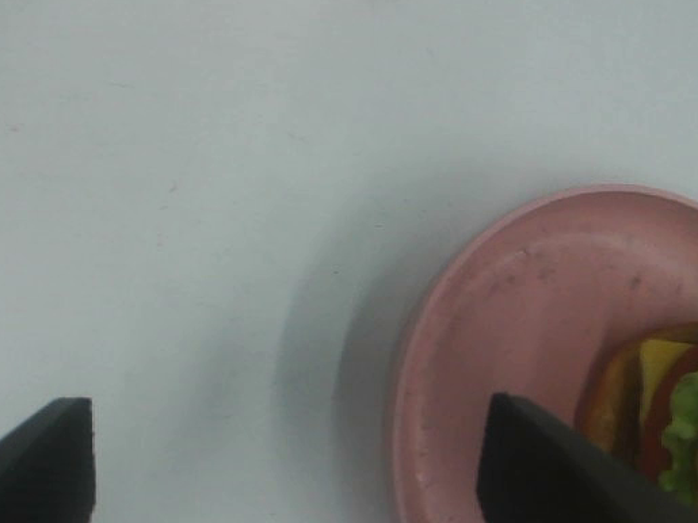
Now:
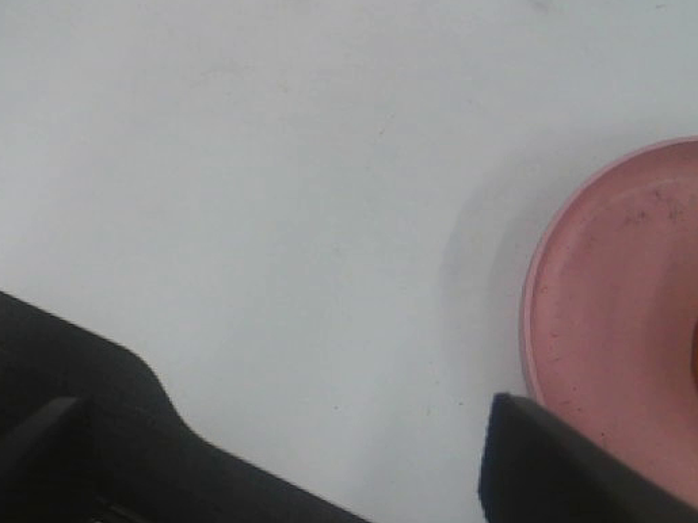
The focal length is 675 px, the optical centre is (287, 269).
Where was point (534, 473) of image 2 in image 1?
on the gripper
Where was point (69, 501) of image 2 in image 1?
on the gripper
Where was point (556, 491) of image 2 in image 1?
on the gripper
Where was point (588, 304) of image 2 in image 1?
[460, 404]
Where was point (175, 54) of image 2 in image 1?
out of view
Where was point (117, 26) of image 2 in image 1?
out of view
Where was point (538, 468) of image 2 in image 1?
on the gripper
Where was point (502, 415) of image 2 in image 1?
on the gripper
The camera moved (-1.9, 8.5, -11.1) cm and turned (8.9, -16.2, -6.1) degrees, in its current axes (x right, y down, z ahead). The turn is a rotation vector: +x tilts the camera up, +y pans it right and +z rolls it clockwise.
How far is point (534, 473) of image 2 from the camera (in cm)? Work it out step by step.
In image 1: it moves with the camera, so can't triangulate
Depth by eye ≈ 10.0 cm
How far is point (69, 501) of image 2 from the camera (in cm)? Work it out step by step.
In image 1: it moves with the camera, so can't triangulate
Depth by eye ≈ 10.7 cm
